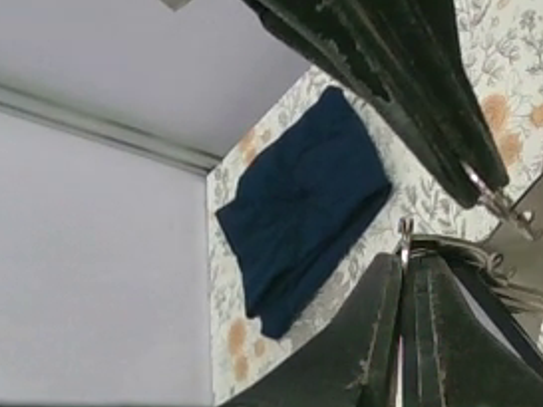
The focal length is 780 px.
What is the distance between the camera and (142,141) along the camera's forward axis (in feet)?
3.46

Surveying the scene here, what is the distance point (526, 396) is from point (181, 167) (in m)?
1.02

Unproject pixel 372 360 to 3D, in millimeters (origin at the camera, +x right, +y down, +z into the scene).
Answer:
(12, 19, 92)

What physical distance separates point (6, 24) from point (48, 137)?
0.490 ft

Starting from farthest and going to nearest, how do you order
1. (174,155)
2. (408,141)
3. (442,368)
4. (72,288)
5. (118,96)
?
(174,155), (118,96), (72,288), (408,141), (442,368)

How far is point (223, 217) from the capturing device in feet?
2.92

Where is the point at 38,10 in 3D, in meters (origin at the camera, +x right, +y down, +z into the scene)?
(-0.249, -0.212, 0.896)

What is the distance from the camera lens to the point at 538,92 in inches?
22.82

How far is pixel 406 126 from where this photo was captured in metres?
0.14

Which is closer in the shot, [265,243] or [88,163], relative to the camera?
[265,243]

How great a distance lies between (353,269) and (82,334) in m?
0.32

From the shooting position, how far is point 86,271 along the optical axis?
36.48 inches

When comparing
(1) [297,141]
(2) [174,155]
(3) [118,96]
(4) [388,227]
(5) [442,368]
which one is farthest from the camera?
(2) [174,155]

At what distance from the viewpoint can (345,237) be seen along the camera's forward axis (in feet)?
2.42

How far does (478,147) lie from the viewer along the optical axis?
14.1cm

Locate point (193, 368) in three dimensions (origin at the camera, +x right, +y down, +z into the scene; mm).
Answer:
(-86, 191, 933)

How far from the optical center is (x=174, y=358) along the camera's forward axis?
36.50 inches

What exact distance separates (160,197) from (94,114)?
0.435ft

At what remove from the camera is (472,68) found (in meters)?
0.66

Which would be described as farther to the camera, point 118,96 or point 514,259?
point 118,96

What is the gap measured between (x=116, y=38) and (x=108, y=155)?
0.17m

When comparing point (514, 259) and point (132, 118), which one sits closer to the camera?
point (514, 259)

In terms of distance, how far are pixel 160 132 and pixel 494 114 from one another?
0.55 m
